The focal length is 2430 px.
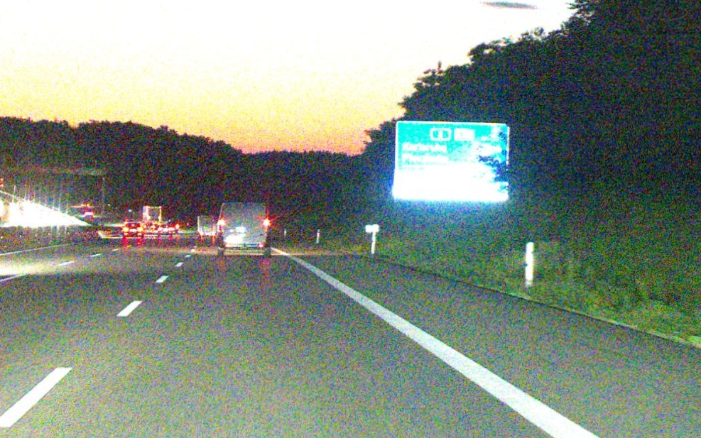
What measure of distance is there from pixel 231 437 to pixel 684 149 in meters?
44.2

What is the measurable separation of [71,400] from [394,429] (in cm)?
348

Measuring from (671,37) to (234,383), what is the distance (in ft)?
133

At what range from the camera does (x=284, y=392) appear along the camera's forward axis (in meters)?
20.0

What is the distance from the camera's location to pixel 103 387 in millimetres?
20116

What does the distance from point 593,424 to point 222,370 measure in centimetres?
591

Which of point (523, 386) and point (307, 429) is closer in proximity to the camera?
point (307, 429)

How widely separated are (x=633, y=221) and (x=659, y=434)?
51.8 meters

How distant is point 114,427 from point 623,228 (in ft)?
170

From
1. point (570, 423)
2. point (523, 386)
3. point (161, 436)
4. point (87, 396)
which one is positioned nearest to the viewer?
point (161, 436)

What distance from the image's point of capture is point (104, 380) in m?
21.1

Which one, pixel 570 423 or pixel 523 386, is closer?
pixel 570 423

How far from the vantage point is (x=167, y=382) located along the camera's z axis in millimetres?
20975

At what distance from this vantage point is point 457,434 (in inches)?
646

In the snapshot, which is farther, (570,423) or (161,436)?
(570,423)

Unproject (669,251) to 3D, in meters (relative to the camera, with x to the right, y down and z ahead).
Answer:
(7.21, 0.73, 55.37)

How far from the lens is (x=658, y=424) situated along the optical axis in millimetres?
17327

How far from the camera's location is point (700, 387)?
20758 mm

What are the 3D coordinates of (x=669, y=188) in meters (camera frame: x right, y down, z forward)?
(7.66, -0.72, 58.80)

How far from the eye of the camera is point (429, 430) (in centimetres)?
1661

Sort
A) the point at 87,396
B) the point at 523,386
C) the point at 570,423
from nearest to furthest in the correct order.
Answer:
the point at 570,423
the point at 87,396
the point at 523,386

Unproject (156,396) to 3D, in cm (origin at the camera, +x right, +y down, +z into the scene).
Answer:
(-154, 140, 1929)

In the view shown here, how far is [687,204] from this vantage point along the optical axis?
2279 inches
